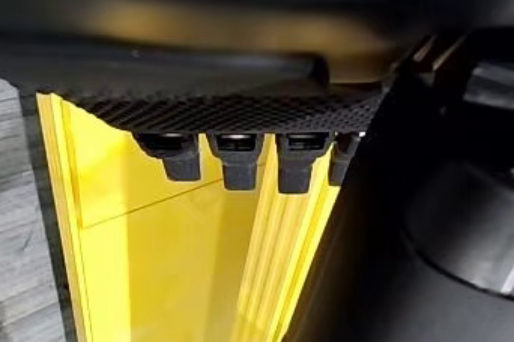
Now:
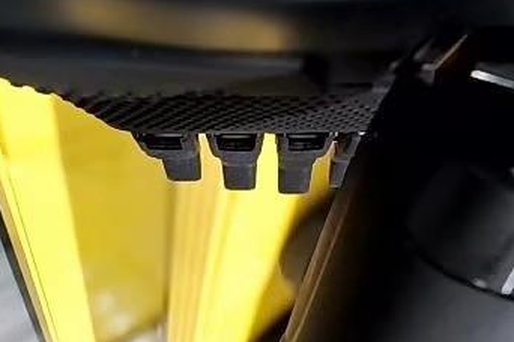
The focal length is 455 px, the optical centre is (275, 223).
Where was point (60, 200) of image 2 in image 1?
[117, 268]
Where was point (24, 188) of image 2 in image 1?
[87, 256]
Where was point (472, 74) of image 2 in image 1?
on the gripper
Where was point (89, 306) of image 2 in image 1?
out of view
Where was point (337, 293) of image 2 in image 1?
on the gripper
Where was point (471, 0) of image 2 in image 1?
on the gripper
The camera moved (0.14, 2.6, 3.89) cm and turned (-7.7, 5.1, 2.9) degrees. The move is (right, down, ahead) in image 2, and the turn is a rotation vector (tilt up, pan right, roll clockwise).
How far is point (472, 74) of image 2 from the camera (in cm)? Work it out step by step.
In image 1: it moves with the camera, so can't triangulate
Estimated depth ≈ 5.4 cm
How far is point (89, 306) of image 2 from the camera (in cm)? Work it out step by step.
In image 1: out of view, so can't triangulate
Estimated depth ≈ 95.0 cm
